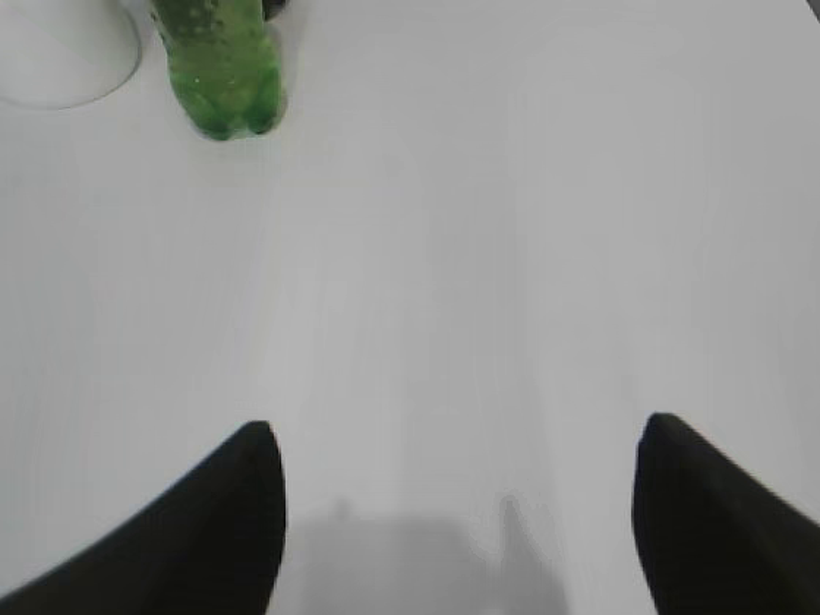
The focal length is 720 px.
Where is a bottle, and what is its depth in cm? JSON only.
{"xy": [223, 57], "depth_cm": 35.7}
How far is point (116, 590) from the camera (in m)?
0.072
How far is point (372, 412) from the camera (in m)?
0.314
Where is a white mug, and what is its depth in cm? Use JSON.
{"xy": [69, 51], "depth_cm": 39.6}
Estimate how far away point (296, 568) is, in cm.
27.6
